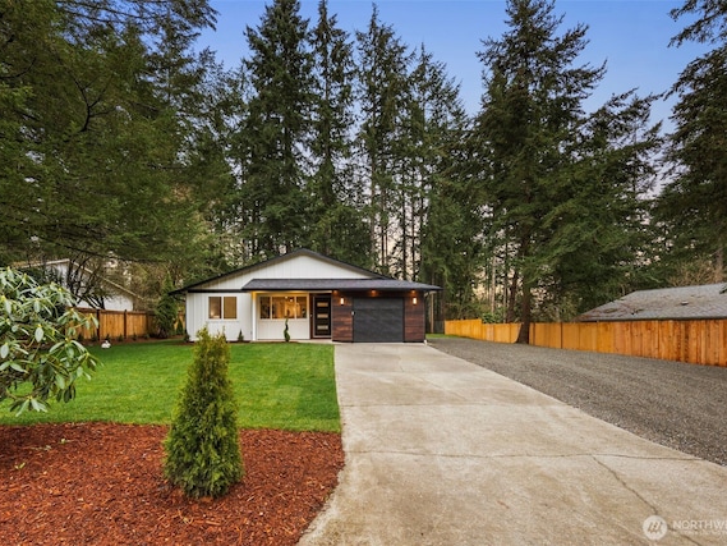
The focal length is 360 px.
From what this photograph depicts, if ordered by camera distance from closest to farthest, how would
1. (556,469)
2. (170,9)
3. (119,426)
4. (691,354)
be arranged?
(556,469)
(119,426)
(170,9)
(691,354)

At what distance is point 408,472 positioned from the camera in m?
3.25

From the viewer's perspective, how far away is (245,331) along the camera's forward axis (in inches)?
588

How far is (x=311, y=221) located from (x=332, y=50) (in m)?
12.3

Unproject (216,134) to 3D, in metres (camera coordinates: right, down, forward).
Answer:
(-4.97, -4.65, 12.05)

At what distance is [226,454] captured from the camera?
2.59 meters

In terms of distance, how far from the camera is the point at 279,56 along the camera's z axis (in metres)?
24.6

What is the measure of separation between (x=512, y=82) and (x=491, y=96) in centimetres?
103

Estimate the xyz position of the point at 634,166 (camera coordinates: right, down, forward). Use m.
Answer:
(11.16, -4.38, 15.36)

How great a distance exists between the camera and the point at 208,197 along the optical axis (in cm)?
1144

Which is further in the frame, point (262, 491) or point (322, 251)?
point (322, 251)

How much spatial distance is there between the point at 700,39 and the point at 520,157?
7094 millimetres

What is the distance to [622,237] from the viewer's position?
14062 mm

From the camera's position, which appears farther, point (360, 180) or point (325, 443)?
point (360, 180)

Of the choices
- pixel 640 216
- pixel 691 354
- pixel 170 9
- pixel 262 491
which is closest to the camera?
pixel 262 491

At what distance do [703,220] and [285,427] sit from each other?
1121 centimetres

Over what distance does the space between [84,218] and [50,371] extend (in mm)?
6342

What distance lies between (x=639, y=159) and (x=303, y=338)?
15676 mm

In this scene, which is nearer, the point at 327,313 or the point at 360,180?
the point at 327,313

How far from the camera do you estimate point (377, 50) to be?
85.0 ft

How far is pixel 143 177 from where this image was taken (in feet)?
27.5

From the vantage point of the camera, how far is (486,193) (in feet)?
56.3

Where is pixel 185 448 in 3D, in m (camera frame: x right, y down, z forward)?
(-1.26, 1.24, 2.51)
